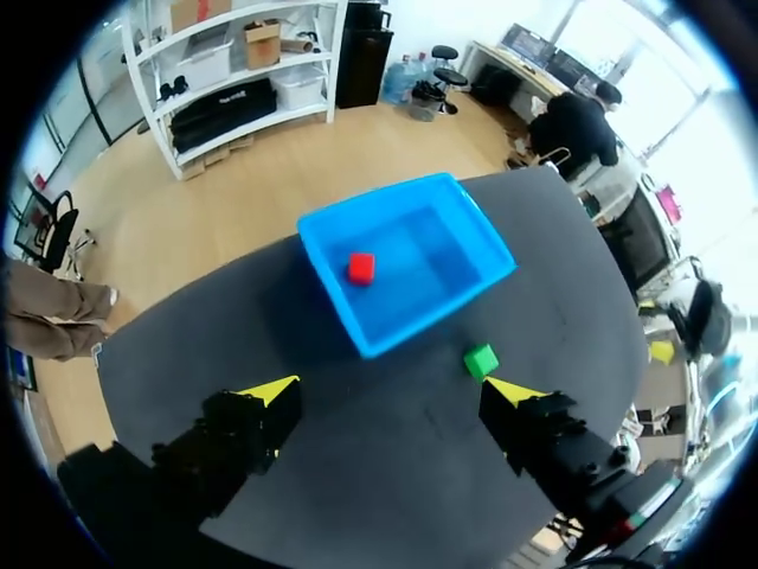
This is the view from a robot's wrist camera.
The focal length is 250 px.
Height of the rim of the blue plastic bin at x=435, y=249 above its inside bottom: 2.8 in
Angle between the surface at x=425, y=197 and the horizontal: 87°
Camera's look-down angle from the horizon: 67°
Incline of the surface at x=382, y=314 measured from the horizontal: 1°
